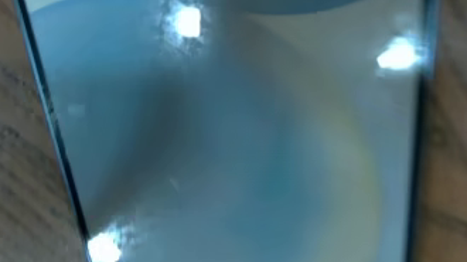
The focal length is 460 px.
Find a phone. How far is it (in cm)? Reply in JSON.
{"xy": [231, 34], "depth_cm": 8.6}
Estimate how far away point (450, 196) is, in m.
0.107
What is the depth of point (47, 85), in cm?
9.3
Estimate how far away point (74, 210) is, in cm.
11.3
